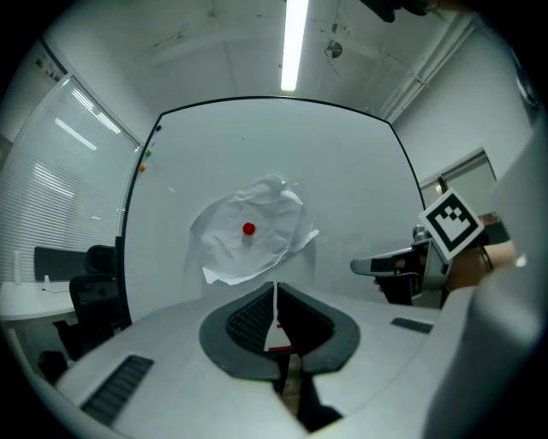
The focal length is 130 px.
Looking through the camera, the red magnet is about 12.2 inches away.
The real-world width of the paper seen at <233, 256> is close to 8.3 inches.
The real-world length of the paper seen at <233, 256> comes to approximately 11.7 inches.
Along the camera's viewing axis, the paper seen at <233, 256> is 11.6 inches out.
